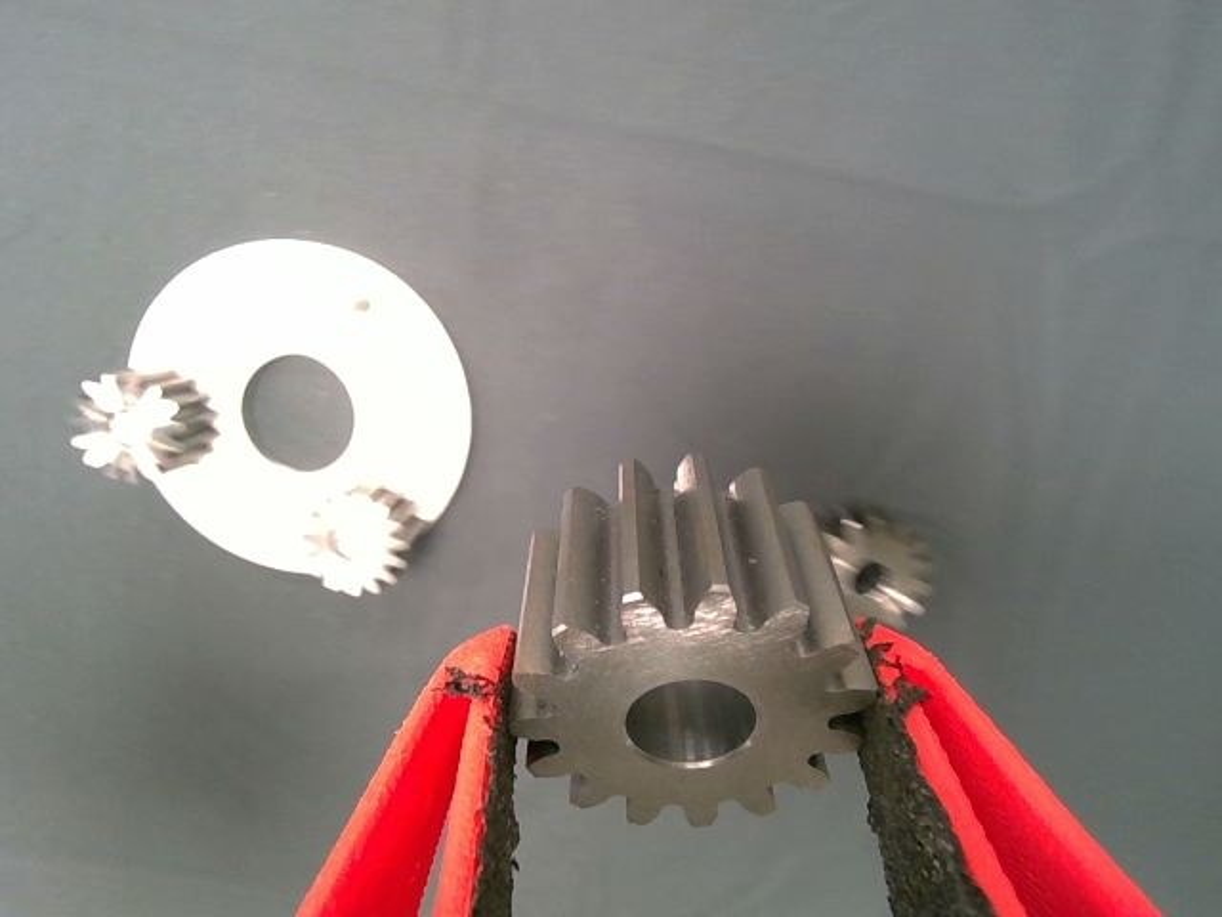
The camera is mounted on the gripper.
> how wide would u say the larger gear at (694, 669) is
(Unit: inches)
roughly 1.4 in
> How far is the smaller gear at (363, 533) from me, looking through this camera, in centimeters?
The camera is 29.1 cm from the smaller gear at (363, 533).
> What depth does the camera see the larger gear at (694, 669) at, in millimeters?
79 mm or so.
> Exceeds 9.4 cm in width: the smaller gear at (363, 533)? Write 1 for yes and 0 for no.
0
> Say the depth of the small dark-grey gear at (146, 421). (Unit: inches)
The camera is 10.7 in from the small dark-grey gear at (146, 421).
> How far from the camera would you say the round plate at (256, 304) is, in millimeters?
285 mm from the camera.
